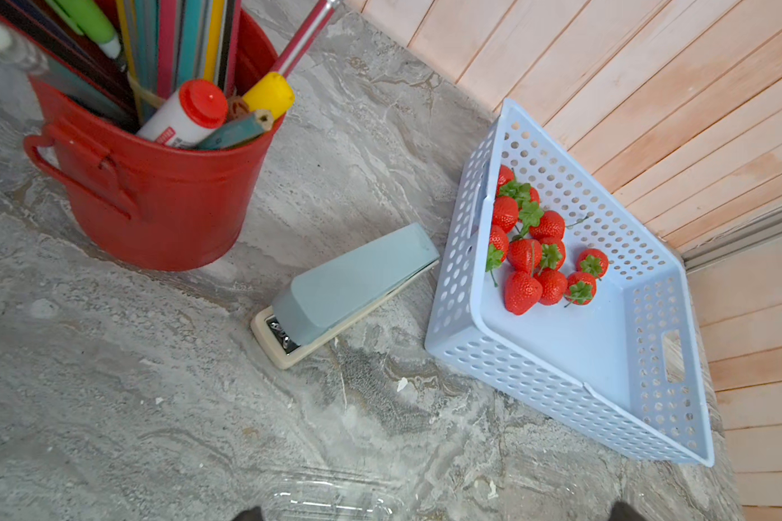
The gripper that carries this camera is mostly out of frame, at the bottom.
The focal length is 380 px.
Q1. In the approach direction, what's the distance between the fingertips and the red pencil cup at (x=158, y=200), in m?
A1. 0.112

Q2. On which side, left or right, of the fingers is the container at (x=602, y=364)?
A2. right

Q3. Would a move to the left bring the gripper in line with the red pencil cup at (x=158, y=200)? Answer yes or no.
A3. yes

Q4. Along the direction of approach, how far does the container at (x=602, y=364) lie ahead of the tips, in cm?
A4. 32.4

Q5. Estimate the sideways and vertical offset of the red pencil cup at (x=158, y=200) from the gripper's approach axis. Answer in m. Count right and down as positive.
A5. (-0.126, -0.051)

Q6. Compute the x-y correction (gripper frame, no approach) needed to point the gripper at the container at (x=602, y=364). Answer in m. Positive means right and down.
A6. (0.208, 0.181)

